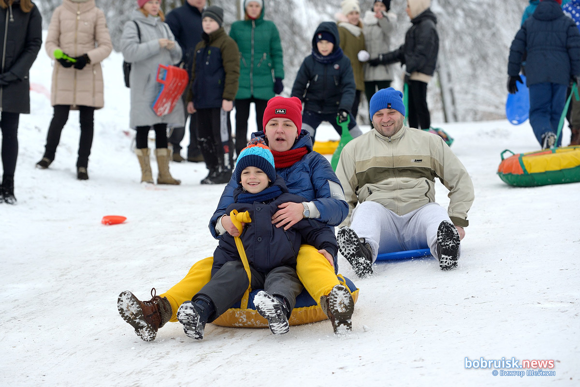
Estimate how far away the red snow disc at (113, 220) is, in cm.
1094.5
